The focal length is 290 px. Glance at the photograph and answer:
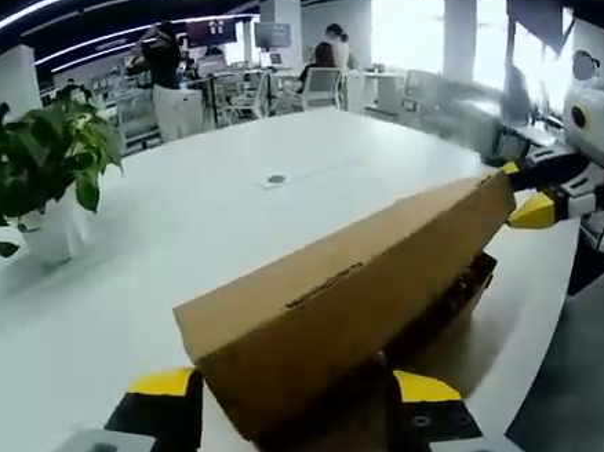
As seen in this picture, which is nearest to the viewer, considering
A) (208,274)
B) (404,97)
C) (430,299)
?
(430,299)

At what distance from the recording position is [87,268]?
1.326ft

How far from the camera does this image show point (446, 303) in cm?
23.8

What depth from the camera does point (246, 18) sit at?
5.236m

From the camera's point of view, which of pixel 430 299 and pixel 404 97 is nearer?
pixel 430 299

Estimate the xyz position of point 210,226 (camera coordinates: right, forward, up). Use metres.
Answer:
(-0.162, 0.497, -0.001)

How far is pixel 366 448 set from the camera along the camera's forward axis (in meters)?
0.196

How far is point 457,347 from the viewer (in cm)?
27.7

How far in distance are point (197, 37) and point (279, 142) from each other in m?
2.642

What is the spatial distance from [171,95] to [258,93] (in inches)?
35.03

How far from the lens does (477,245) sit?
0.581 ft

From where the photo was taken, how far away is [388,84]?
418.3 centimetres

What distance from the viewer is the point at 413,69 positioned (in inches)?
156.64

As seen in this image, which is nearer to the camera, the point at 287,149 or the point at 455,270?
the point at 455,270

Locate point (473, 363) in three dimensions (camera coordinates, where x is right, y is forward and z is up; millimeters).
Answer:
(193, 257, -150)

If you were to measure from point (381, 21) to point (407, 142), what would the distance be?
4.852 m

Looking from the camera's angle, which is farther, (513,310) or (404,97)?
(404,97)

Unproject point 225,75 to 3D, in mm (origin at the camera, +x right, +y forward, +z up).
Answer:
(-884, 3000, 1782)

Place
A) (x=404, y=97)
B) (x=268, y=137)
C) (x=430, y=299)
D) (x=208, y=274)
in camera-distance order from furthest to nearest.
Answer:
(x=404, y=97)
(x=268, y=137)
(x=208, y=274)
(x=430, y=299)

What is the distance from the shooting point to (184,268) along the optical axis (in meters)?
0.406

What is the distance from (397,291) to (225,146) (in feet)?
2.792

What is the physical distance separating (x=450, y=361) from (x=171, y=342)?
318 millimetres

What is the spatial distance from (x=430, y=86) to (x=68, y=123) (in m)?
4.624
